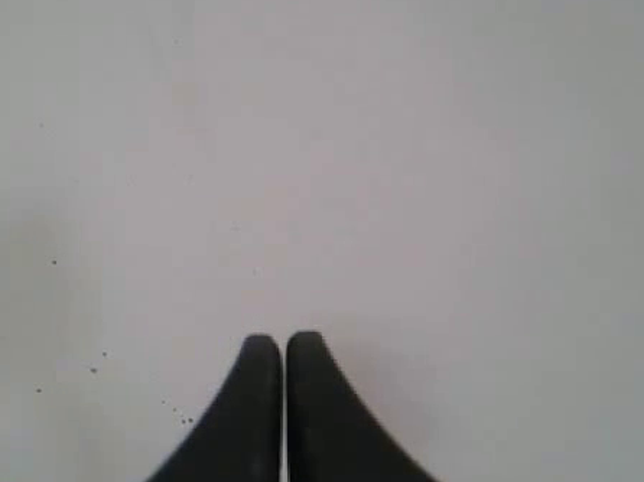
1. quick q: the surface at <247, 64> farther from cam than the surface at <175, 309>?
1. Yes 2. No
2.
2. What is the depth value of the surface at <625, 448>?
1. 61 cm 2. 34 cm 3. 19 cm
1.
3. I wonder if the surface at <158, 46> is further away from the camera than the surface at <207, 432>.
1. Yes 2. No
1.
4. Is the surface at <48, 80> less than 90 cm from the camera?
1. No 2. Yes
2.
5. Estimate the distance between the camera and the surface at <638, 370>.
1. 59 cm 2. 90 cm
1.
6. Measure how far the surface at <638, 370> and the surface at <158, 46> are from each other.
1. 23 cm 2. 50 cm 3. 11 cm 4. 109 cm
2.
